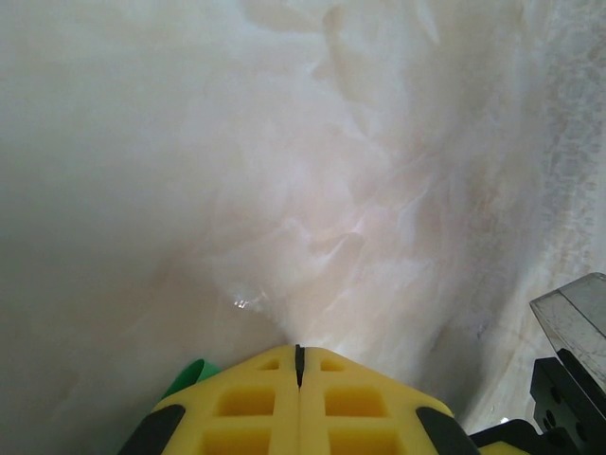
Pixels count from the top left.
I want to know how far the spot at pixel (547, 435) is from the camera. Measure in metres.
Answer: The camera is 0.143 metres from the spot at pixel (547, 435).
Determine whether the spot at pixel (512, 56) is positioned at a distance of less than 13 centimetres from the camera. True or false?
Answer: False
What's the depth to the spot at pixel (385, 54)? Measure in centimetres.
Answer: 10.7 centimetres or so.
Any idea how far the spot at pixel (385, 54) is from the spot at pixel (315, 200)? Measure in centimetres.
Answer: Looks like 4.9 centimetres.
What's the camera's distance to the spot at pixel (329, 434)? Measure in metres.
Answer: Around 0.057 metres.
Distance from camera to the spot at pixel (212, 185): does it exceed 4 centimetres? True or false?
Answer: True
